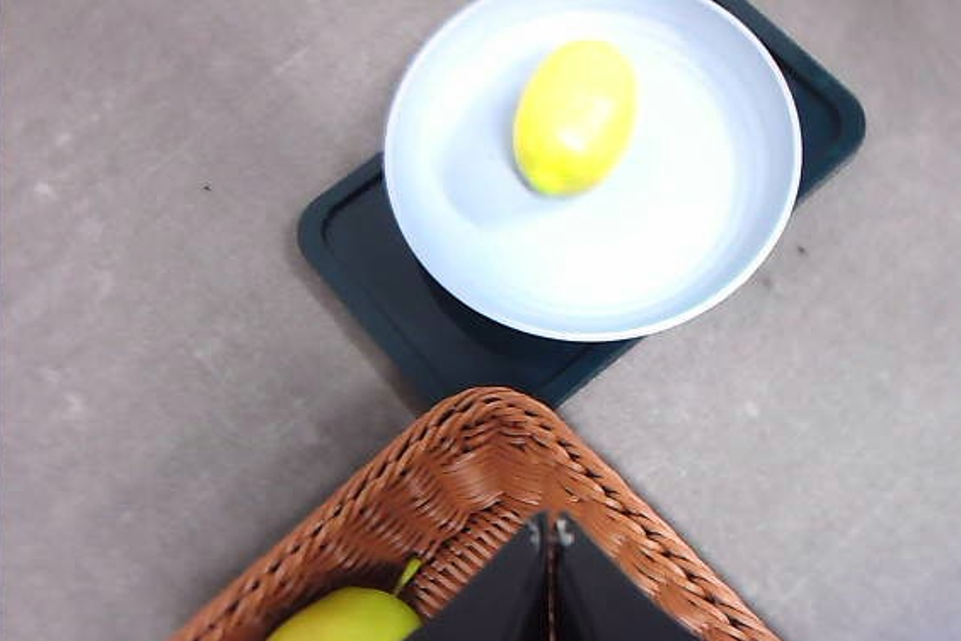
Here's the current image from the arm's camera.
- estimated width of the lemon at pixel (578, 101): 2 in
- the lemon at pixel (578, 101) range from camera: 14 in
